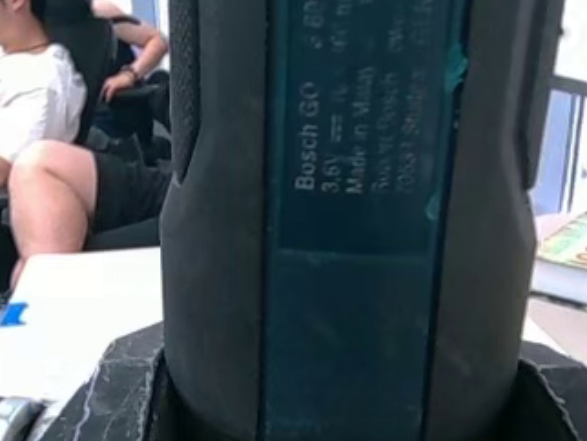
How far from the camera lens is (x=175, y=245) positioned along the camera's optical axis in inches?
2.66

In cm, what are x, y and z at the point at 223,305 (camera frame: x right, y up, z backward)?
(-0.6, -0.8, -6.5)

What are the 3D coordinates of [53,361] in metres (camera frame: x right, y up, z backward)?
(-0.159, -0.094, -0.470)

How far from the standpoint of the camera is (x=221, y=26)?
0.060m

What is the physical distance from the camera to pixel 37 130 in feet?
5.059

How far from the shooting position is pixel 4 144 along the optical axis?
4.995 ft

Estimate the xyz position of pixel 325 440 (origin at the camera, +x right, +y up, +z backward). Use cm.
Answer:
(0.3, -2.0, -6.6)

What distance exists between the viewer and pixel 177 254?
6.8 centimetres

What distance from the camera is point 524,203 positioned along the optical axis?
64 mm

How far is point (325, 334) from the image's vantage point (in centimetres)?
6.3

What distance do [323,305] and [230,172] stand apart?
1.4 centimetres

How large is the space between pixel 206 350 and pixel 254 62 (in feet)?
0.088

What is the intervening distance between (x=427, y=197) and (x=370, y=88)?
1.0 centimetres

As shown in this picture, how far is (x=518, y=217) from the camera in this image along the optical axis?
0.210 ft

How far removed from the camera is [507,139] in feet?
0.202

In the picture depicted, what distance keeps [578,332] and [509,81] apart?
0.472 metres

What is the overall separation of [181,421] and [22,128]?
1.582m
